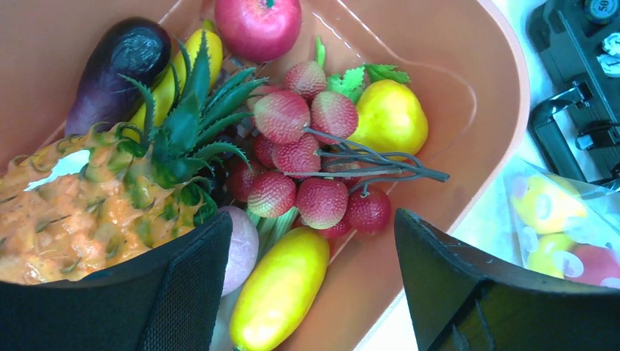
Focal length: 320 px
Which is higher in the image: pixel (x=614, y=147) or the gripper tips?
Pixel (x=614, y=147).
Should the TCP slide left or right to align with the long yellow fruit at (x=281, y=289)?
Left.
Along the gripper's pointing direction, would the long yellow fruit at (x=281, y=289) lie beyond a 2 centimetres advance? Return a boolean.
False
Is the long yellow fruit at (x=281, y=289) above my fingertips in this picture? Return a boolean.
False.
